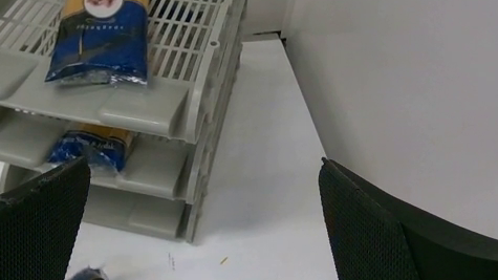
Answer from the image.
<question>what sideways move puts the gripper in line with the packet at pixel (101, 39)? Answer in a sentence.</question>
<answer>The left/right displacement of the packet at pixel (101, 39) relative to the tool tip is 0.098 m to the left.</answer>
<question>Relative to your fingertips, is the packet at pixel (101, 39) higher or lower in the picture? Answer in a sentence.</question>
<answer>The packet at pixel (101, 39) is higher in the picture.</answer>
